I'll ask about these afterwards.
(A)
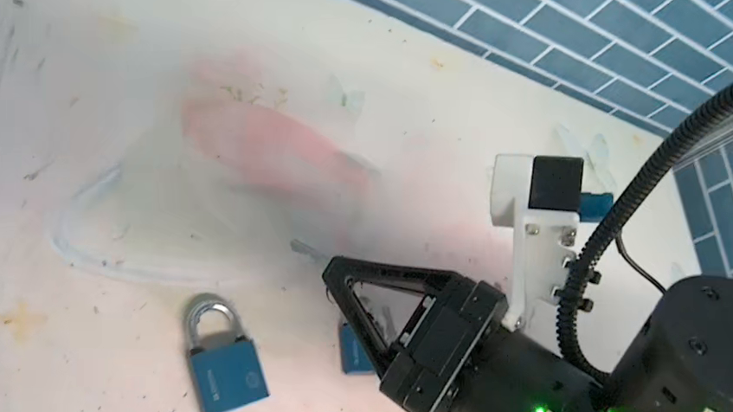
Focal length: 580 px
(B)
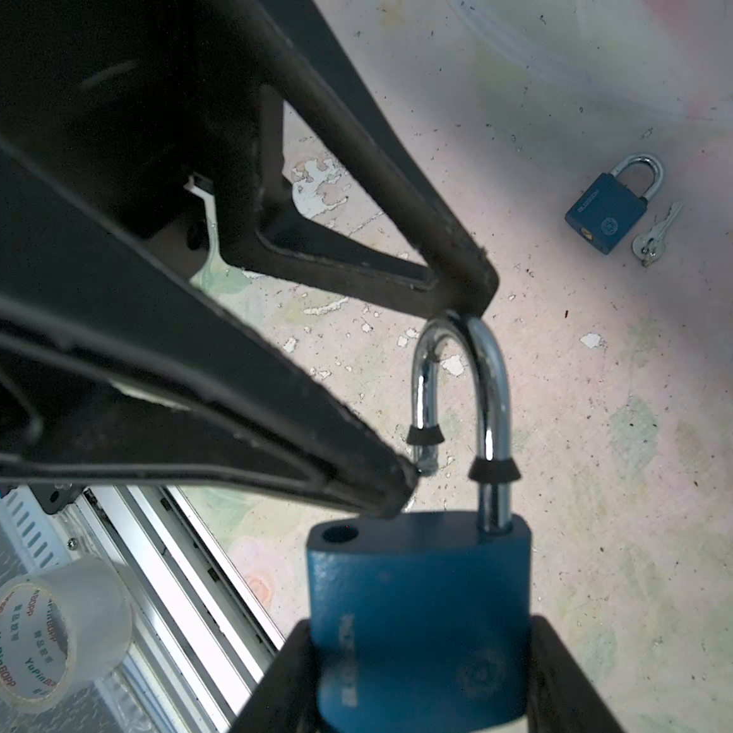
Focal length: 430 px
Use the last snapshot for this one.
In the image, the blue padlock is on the right.
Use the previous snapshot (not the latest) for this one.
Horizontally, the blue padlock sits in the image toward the left.
